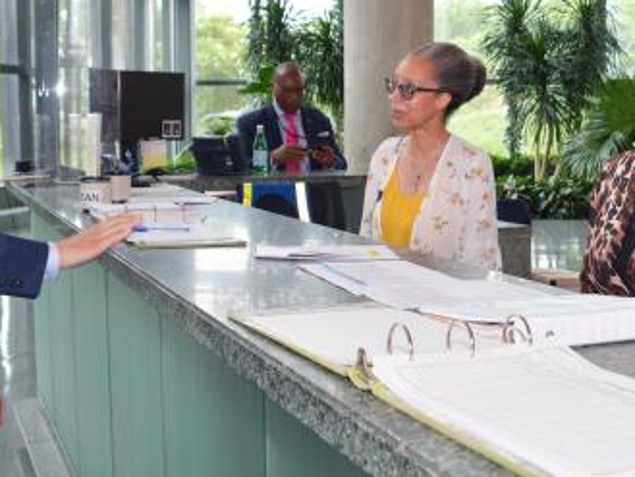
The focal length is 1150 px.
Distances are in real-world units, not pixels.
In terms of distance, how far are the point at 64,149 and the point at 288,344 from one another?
3940 millimetres

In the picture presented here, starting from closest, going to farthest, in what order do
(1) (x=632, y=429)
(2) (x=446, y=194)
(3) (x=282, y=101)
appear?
(1) (x=632, y=429) < (2) (x=446, y=194) < (3) (x=282, y=101)

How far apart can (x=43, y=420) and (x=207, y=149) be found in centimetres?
251

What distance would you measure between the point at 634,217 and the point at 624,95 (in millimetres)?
9781

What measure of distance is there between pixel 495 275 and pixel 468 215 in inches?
47.1

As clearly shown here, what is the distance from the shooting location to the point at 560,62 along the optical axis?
1378 cm

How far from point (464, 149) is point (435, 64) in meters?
0.27

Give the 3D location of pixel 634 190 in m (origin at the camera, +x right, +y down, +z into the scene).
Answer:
(0.82, -0.12, 2.90)

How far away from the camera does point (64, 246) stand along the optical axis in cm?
231

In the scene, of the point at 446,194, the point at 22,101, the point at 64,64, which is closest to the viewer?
the point at 446,194

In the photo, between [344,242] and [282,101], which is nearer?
[344,242]

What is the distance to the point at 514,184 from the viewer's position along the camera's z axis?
13684mm

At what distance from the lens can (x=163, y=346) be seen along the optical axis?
261 centimetres

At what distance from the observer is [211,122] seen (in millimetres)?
15664

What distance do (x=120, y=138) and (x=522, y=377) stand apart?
5.76 metres

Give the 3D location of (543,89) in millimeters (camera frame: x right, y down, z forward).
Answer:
(2737, -1808, 13699)

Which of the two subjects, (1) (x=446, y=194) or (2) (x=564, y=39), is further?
(2) (x=564, y=39)

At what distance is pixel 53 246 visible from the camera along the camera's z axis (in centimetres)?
231

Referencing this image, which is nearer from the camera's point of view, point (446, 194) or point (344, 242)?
point (344, 242)

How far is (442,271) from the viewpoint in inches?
89.6

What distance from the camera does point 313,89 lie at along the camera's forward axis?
14377mm

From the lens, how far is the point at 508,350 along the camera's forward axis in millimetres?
1287

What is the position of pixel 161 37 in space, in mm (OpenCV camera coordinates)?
(-2116, -2744, 15934)
